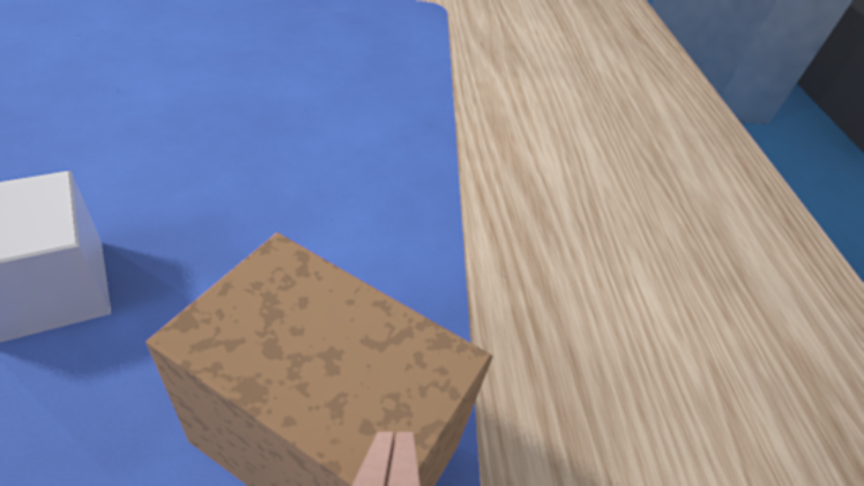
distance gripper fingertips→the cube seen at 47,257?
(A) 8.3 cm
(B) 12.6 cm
B
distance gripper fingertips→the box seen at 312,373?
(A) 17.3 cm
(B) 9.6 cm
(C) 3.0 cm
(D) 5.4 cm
C
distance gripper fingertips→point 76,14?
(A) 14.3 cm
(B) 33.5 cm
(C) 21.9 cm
B
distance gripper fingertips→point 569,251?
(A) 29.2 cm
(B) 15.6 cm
B
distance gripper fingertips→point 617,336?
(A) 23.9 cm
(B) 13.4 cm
B
